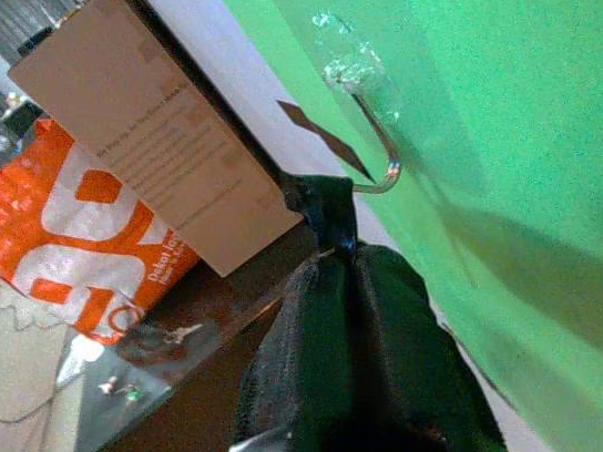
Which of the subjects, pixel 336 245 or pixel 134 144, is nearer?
pixel 336 245

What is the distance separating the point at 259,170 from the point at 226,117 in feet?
0.26

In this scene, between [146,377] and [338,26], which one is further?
[146,377]

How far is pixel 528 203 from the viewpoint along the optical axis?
77 millimetres

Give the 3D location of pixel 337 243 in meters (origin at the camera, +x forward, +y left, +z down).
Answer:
(0.099, -0.008, 0.004)

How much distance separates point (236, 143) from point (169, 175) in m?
0.10

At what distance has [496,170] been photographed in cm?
7.9

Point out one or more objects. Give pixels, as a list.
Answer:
- clear hook (395,170)

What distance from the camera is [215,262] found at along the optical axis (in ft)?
2.18

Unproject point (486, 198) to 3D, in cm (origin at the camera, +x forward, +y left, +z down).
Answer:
(8.9, -3.7, -0.5)

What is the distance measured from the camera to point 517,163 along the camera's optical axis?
73 mm

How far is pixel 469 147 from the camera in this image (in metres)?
0.08

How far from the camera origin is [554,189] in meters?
0.07

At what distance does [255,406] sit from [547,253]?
6.0 cm

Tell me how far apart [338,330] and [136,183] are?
58.1cm

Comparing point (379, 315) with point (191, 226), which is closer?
point (379, 315)

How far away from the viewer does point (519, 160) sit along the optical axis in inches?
2.81

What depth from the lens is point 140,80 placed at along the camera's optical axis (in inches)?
21.29
